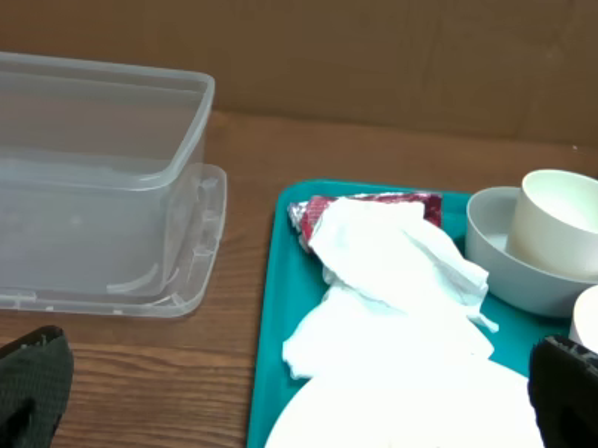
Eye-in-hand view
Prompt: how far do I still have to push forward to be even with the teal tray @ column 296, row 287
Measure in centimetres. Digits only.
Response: 20.7

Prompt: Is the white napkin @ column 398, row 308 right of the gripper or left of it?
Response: right

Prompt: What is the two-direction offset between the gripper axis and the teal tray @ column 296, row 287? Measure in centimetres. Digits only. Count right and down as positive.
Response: [-0.5, 14.7]

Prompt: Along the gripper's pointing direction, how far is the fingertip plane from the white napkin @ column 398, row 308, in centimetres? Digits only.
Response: 17.4

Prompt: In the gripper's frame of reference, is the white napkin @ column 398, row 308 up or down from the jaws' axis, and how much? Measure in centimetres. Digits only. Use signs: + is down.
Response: 13.8

